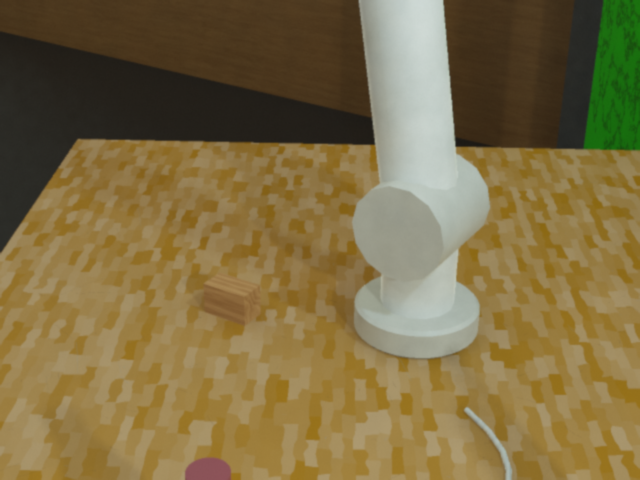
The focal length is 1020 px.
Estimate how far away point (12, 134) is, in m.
3.639
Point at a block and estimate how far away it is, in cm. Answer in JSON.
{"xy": [232, 299], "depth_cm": 114.6}
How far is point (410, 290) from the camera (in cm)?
108.7
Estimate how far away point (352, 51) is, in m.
3.765
